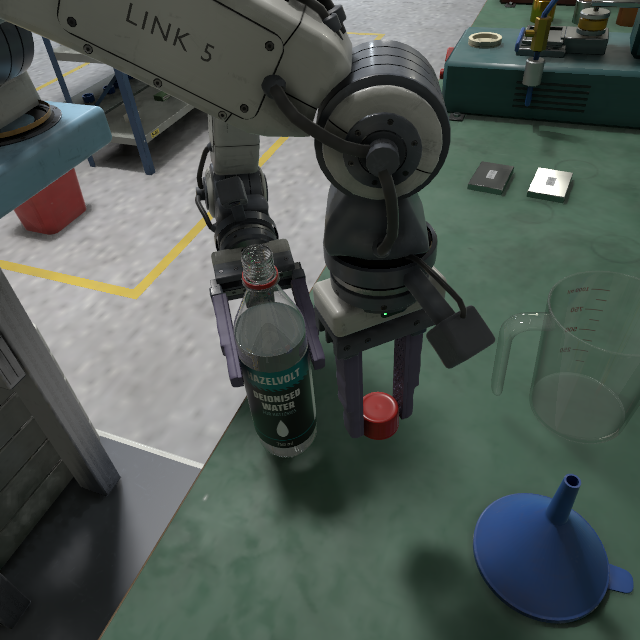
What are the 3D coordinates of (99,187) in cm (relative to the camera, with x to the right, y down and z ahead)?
(-115.1, -69.1, 285.7)

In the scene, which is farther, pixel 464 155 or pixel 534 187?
pixel 464 155

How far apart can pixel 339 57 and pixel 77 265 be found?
2356mm

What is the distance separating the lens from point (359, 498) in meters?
0.546

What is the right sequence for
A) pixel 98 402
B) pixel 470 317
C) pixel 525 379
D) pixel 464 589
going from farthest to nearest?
pixel 98 402 → pixel 525 379 → pixel 464 589 → pixel 470 317

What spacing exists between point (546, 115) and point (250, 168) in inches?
31.53

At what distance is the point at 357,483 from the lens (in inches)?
21.99

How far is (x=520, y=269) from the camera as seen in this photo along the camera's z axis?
2.610 ft

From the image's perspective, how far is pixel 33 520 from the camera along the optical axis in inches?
47.98

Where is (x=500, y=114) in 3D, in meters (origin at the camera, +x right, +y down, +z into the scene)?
(0.385, -0.438, 1.167)

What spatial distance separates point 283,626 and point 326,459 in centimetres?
16.6

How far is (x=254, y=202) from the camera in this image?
1.944 feet

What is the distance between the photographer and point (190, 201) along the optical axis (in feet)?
8.827

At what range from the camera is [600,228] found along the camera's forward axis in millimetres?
857

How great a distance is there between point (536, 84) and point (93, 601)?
134.6 cm

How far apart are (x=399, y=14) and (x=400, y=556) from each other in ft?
17.493

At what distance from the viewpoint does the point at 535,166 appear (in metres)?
1.014

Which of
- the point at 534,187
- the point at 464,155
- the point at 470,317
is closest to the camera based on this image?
the point at 470,317

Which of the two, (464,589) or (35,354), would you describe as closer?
(464,589)

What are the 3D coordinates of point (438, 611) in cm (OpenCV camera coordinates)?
(10.1, 24.8, 46.5)

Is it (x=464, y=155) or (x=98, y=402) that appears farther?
(x=98, y=402)

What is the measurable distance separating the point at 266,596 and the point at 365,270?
0.329m

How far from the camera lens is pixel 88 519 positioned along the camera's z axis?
1.234 meters
